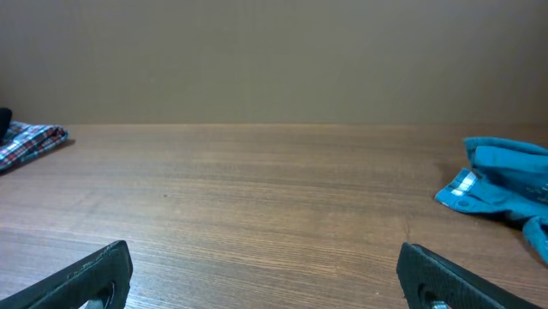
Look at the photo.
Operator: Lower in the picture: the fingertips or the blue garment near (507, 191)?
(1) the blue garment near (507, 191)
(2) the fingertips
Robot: (2)
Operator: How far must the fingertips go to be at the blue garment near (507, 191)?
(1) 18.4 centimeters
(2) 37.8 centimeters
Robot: (2)
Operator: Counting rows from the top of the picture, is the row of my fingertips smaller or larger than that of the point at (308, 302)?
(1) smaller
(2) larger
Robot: (1)
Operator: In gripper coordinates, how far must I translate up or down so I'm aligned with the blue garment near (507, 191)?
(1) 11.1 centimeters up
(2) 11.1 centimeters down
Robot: (2)
